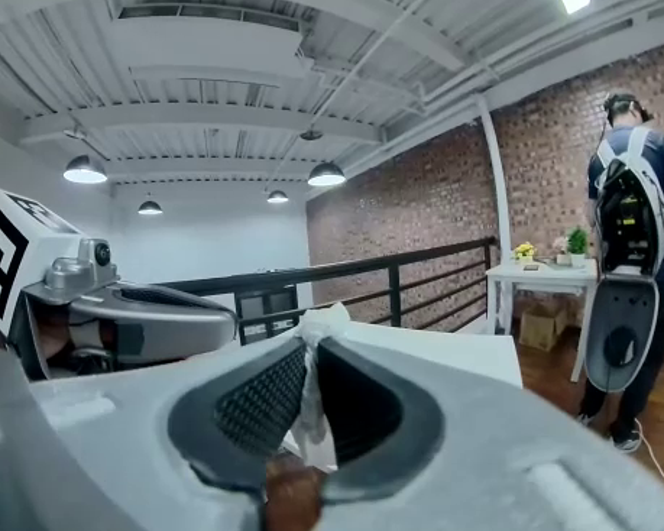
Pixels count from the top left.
Q: Measured from the camera, is point (443, 226) farther than point (486, 209)?
Options: No | Yes
A: Yes
Q: For the log: distance between point (443, 226) and point (486, 209)?
Options: 0.33 m | 0.64 m | 1.23 m
A: 0.64 m
Q: At what distance from the camera does point (316, 125) appear?
Options: 20.38 m | 5.33 m | 2.73 m | 10.43 m
A: 2.73 m
